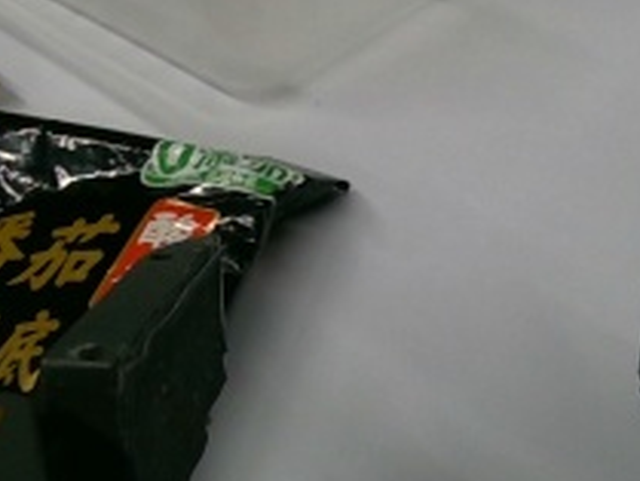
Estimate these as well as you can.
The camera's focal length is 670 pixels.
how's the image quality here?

blurry, low-res and a bit dim

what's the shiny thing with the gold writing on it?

it's a food packet or similar plastic pouch with chinese characters printed on it.

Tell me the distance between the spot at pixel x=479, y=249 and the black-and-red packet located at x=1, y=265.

~12.2 cm

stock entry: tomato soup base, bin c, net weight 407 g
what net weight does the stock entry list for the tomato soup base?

the entry lists a net weight of 407 g.

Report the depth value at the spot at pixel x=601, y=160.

~20.1 cm

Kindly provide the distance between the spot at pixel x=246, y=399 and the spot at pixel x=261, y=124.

~10.8 cm

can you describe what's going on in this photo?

a shiny dark packet with gold chinese characters and green and red labels lies on a pale, plain surface at the left. a dark, blocky gripper finger overlaps its lower part. the rest of the view is mostly empty, with some faint edges or folds near the top.

